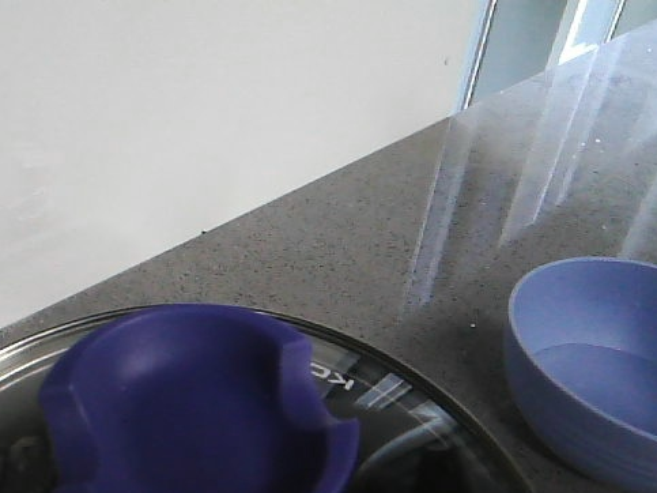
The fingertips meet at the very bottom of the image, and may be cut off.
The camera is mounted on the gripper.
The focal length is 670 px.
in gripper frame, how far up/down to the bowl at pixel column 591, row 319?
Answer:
The gripper should go 7.9 centimetres down.
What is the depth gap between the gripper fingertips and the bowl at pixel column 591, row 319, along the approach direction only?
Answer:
27.0 centimetres from the fingertips.
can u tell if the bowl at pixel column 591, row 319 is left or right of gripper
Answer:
I'm going with right.
